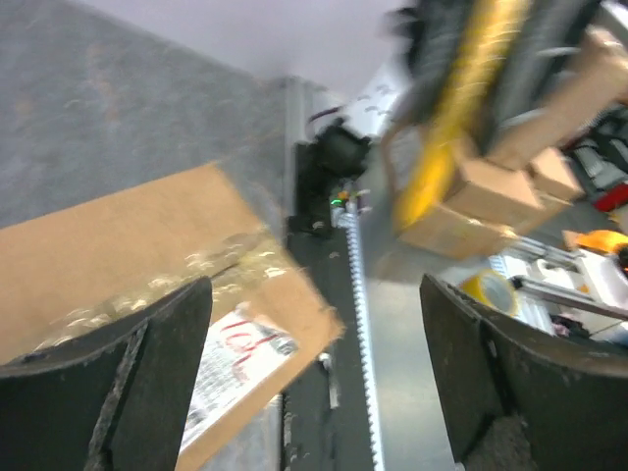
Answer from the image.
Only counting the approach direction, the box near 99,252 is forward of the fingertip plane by 7.4 cm.
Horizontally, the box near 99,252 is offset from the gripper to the left.
